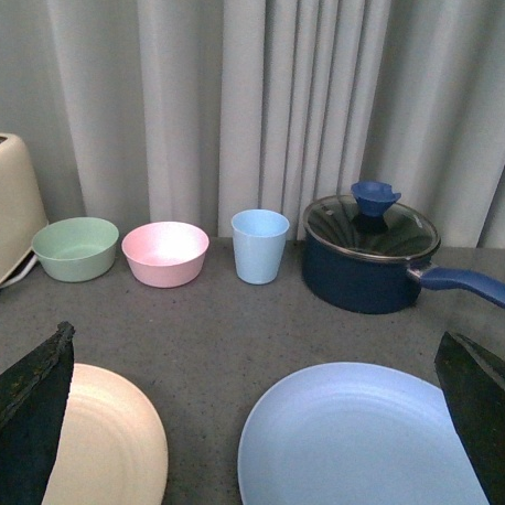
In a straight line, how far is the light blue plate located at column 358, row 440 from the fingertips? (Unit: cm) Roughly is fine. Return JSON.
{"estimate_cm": 34}

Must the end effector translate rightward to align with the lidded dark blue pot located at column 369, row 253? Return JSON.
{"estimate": true}

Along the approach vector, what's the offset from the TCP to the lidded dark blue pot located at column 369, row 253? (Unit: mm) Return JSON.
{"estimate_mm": 354}

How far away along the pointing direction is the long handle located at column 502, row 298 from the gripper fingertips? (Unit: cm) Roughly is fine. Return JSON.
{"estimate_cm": 27}

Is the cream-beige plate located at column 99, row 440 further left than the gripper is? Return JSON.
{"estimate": true}

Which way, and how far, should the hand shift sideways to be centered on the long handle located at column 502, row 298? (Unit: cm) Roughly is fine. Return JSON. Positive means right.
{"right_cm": 27}

